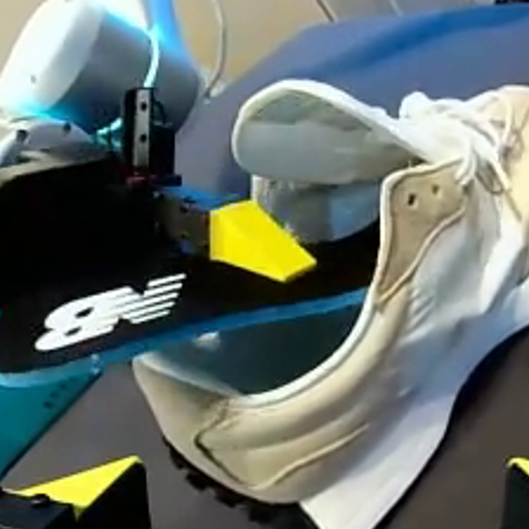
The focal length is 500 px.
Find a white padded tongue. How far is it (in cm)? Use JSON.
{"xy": [298, 131], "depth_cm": 19.6}
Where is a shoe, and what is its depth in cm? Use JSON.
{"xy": [319, 414], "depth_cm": 17.2}
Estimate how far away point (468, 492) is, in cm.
19.6
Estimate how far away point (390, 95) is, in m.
0.516
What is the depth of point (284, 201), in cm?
22.3
